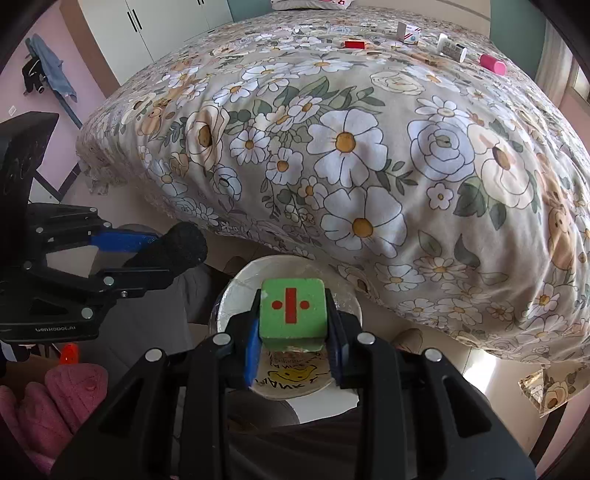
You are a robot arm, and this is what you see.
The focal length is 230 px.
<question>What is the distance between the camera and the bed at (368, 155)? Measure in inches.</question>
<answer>about 6.8 inches</answer>
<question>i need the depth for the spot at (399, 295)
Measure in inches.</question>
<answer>about 10.2 inches</answer>
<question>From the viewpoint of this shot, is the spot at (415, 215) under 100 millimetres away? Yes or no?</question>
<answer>no</answer>
